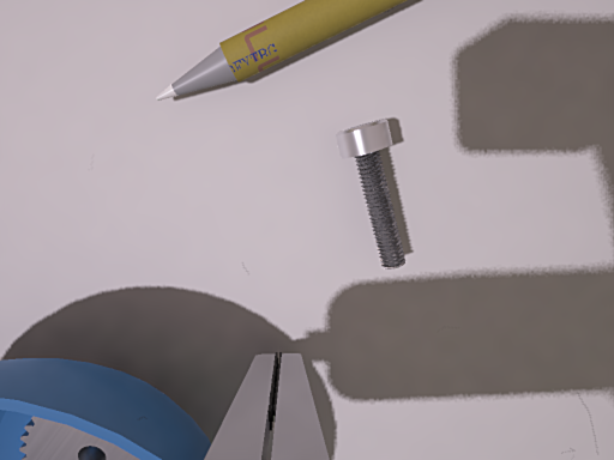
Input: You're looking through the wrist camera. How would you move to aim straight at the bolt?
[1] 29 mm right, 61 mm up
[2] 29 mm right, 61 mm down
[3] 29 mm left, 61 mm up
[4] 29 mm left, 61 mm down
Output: 1
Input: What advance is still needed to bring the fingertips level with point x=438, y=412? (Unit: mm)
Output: 7 mm
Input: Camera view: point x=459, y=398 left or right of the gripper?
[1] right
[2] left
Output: 1
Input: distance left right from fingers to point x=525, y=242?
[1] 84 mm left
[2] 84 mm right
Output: 2
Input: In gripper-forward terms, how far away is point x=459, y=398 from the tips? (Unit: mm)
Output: 7 mm
